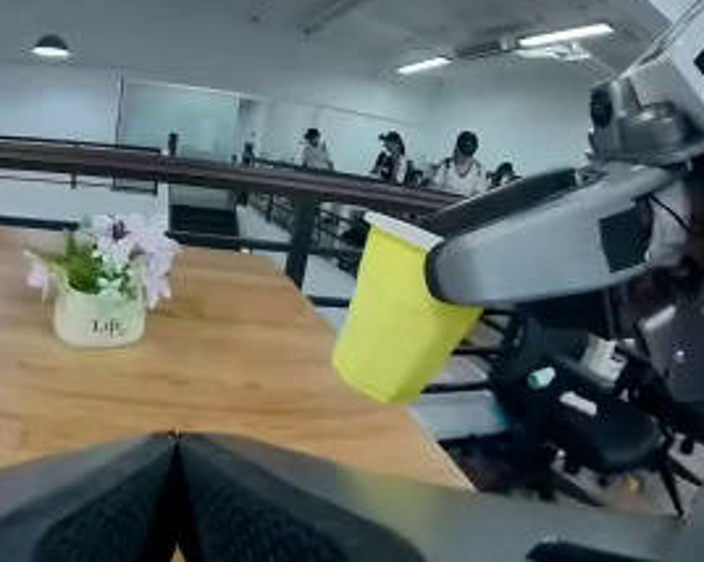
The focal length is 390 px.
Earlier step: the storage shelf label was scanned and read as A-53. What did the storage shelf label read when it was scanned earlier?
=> A-53
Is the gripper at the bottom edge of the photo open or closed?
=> The gripper is closed, with its fingertips together.
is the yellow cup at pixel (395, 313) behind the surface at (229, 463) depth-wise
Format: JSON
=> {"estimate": true}
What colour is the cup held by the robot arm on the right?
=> Yellow
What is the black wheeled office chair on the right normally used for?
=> Sitting on at a desk
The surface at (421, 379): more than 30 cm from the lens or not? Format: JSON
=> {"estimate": false}
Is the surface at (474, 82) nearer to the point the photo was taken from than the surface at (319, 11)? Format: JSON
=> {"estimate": false}
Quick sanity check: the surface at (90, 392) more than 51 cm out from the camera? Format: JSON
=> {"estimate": false}
